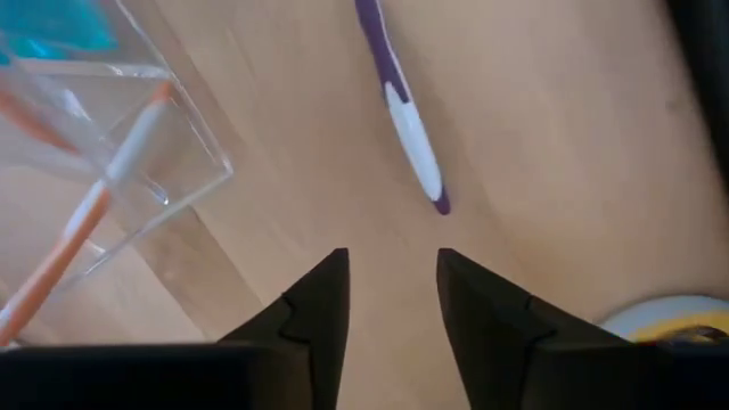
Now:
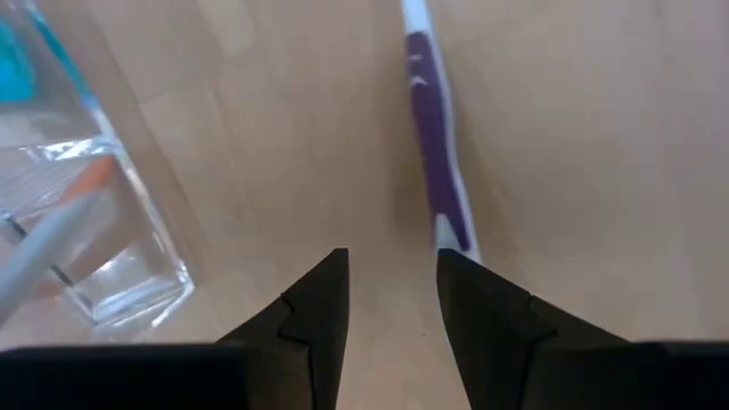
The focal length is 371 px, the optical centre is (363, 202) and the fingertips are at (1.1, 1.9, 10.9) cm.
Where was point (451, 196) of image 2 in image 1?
[391, 67]
